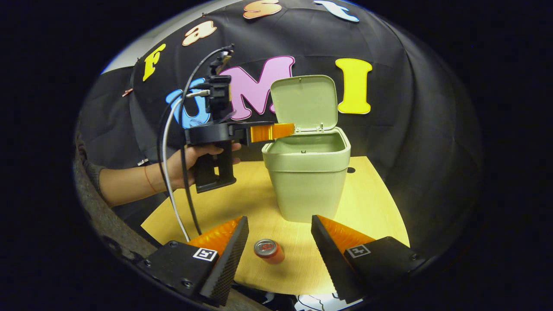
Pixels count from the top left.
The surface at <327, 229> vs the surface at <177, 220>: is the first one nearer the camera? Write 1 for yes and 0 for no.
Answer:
1
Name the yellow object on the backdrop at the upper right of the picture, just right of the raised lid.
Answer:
It is a big yellow letter I.
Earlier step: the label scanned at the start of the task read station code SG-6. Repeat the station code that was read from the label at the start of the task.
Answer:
The station code was SG-6.
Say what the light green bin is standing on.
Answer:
The yellowish wooden table
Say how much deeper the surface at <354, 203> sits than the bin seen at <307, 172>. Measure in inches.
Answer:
4.9 in
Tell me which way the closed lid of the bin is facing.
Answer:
The lid isn't closed; it's open
